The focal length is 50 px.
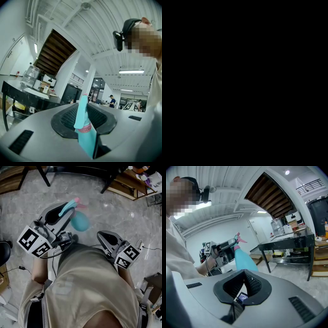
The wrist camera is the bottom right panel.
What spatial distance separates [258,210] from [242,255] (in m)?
3.834

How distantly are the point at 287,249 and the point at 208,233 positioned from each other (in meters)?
3.138

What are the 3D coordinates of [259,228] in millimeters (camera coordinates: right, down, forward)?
(980, -1457, 3524)

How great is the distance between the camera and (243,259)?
0.619ft

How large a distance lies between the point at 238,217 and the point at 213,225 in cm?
156.4

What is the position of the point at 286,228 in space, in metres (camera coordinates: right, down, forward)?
(1.285, -0.580, 1.247)

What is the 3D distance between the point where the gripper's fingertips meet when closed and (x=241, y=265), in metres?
0.080

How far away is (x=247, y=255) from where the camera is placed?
0.202 m

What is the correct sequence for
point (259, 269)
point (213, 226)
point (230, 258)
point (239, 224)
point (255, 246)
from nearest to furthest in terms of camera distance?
point (230, 258) → point (259, 269) → point (213, 226) → point (239, 224) → point (255, 246)

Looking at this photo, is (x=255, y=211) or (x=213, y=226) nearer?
(x=213, y=226)

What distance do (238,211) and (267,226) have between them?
2.986m

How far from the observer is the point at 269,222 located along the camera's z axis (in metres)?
4.217

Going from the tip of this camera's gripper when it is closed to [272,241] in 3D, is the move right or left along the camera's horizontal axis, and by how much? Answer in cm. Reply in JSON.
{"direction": "right", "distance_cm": 48.5}

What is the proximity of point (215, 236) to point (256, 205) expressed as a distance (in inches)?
119.57

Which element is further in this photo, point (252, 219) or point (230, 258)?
point (252, 219)

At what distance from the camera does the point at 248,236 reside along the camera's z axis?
298.6 centimetres

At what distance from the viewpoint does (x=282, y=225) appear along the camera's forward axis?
5.350ft

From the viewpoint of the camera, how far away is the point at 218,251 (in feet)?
0.700

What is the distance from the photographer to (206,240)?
74.37 inches

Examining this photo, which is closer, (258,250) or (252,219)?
(258,250)

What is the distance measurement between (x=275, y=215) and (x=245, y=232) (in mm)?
2105

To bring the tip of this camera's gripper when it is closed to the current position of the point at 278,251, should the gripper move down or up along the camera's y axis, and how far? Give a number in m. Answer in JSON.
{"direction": "down", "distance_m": 0.075}

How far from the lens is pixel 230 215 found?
207.1 centimetres

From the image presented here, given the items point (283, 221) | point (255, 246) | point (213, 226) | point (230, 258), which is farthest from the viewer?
point (255, 246)

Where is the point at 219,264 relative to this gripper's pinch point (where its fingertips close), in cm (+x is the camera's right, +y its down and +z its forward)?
(-12.0, 3.2, 9.7)

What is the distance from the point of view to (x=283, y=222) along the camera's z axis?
1.707m

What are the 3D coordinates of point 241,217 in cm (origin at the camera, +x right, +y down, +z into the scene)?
(-32.5, -186.2, 266.6)
